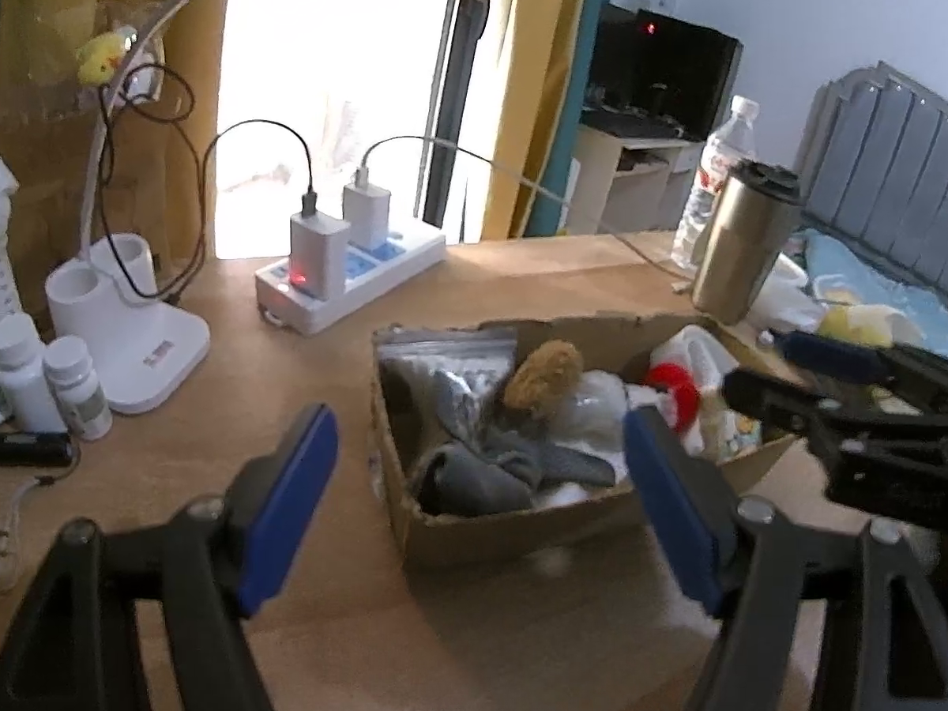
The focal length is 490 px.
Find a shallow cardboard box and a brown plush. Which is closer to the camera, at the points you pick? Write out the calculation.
Shallow cardboard box: at (618, 344), depth ≈ 33.0 cm
Brown plush: at (551, 369), depth ≈ 25.7 cm
Comparison: 25.7 < 33.0
Answer: brown plush
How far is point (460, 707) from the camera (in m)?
0.16
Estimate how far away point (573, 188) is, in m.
1.37
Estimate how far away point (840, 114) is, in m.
1.56
